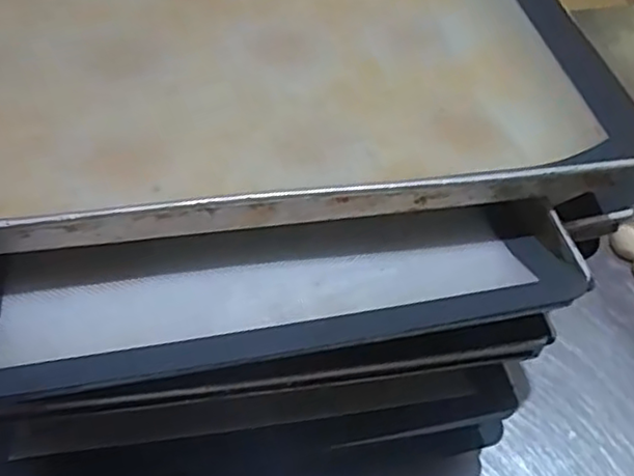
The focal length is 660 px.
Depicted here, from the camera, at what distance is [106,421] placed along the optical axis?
42.3cm

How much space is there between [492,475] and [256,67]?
427mm

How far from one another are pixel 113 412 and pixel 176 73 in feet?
0.791

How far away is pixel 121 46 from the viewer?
0.493m

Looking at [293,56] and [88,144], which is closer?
[88,144]

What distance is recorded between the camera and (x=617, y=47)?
105.8 centimetres

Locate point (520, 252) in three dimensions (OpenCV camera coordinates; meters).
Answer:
(0.131, 0.009, 0.439)

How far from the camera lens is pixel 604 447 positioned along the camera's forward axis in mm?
653

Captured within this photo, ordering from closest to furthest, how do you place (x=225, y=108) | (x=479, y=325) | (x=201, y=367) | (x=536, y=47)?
1. (x=201, y=367)
2. (x=479, y=325)
3. (x=225, y=108)
4. (x=536, y=47)

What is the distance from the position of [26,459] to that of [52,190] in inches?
6.94

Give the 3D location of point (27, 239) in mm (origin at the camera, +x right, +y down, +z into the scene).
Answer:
(-167, 0, 373)

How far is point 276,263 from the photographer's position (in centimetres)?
42.6

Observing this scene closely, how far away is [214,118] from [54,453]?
0.810ft

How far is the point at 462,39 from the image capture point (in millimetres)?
532

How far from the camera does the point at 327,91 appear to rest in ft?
1.603

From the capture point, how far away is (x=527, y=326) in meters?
0.436

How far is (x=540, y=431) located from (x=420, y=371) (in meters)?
0.267

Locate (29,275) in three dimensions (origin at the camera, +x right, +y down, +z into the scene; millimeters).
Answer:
(-174, 22, 394)

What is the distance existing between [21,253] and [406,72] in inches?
12.06

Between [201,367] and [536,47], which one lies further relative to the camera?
[536,47]

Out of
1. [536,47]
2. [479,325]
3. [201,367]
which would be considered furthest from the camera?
[536,47]

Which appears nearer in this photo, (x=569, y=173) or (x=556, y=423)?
(x=569, y=173)

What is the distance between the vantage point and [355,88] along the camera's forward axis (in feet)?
1.620
